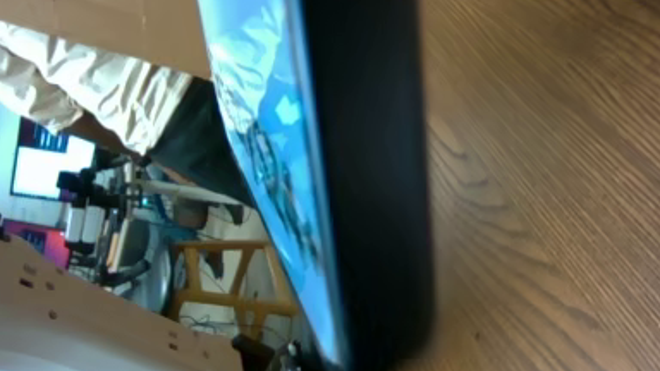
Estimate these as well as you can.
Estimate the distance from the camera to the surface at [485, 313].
about 0.409m

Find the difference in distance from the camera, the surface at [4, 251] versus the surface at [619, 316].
about 0.071m

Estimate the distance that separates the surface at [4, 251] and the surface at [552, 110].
about 0.390m

